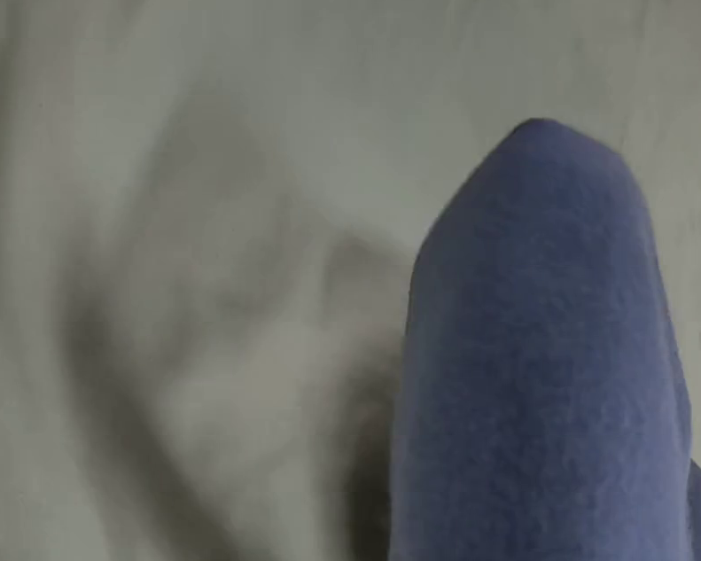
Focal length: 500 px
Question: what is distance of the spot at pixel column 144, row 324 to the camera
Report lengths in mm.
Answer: It's about 120 mm away.

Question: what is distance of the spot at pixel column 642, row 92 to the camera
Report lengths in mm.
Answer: It's about 284 mm away.

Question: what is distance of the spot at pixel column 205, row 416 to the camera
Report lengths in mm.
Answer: It's about 120 mm away.

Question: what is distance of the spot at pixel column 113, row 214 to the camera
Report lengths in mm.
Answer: It's about 123 mm away.

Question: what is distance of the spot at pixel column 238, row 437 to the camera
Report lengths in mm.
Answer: It's about 122 mm away.

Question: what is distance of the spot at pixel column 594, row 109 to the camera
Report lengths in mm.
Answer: It's about 243 mm away.

